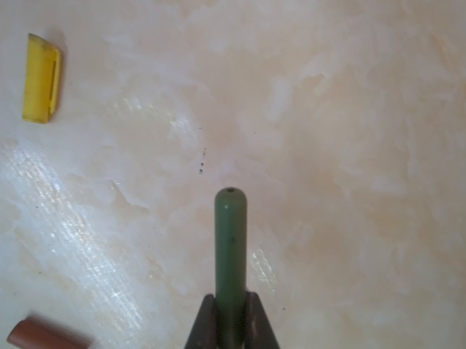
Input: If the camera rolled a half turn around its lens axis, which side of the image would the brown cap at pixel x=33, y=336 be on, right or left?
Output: right
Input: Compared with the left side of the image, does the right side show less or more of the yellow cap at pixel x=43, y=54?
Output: less
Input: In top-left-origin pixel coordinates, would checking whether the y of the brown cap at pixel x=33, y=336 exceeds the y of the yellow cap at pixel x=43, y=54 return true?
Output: yes
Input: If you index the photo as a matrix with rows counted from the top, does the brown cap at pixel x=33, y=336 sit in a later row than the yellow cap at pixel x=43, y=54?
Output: yes
